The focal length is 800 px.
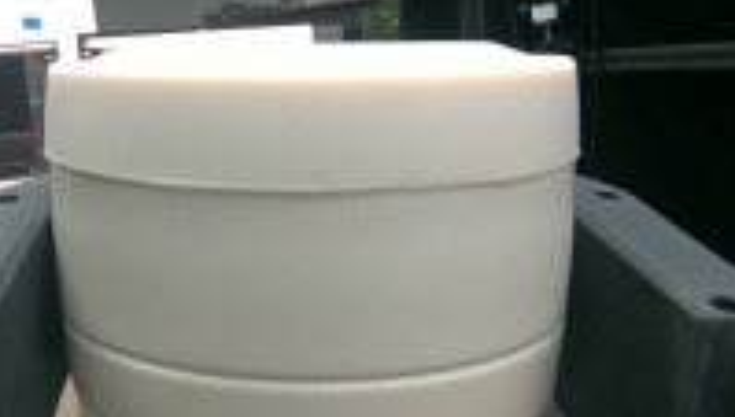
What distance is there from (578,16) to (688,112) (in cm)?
22.4

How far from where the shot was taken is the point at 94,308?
7.5 centimetres

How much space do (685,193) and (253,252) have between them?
1262 mm

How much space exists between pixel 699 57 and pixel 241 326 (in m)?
1.22

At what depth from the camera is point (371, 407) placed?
0.07 metres

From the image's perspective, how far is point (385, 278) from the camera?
0.07 meters

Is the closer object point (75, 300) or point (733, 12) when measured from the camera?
point (75, 300)

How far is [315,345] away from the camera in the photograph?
70 millimetres

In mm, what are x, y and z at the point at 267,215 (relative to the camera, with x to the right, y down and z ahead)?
(-9, 1, 67)

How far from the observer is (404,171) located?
0.223 ft

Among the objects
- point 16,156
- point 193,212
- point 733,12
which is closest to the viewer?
point 193,212

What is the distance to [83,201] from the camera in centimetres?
7.4

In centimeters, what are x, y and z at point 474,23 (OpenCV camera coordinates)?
(18.0, -32.2, 142.8)

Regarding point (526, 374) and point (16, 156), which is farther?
point (16, 156)

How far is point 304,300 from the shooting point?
0.07 m

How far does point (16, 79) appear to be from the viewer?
1.66 m

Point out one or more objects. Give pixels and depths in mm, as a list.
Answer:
- jar (312, 260): 68 mm
